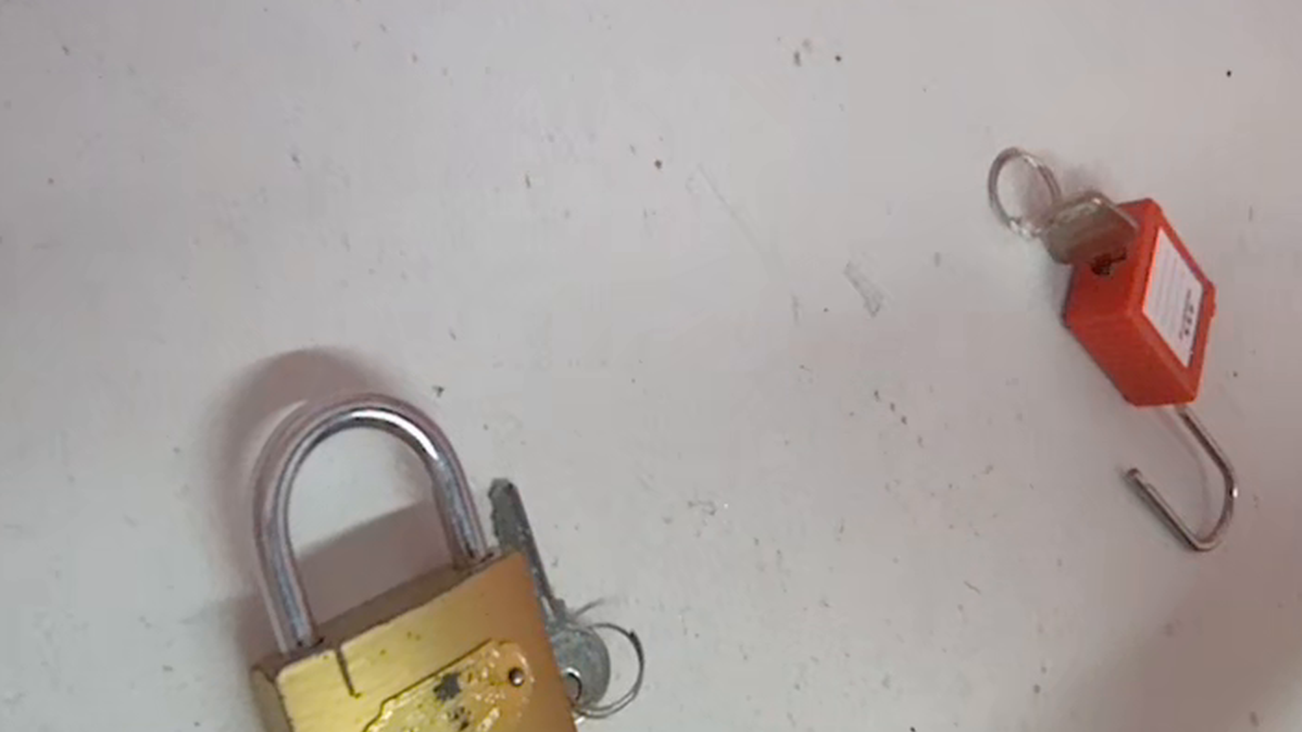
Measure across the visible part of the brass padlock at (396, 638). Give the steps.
Actual size ≈ 4.8 cm
Edges: (260, 693), (533, 584)
Size in pixels = √((533 - 260)² + (693 - 584)²) = 294 px
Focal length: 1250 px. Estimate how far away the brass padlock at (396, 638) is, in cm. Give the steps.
Depth = focal length × actual size / size in pixels = 1250 × 4.8 / 294 = 20.4 cm
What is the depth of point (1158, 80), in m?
0.411
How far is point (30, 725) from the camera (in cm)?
17.5
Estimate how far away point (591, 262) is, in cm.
24.7
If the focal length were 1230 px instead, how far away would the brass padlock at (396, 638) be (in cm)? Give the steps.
Depth = focal length × actual size / size in pixels = 1230 × 4.8 / 294 = 20.1 cm
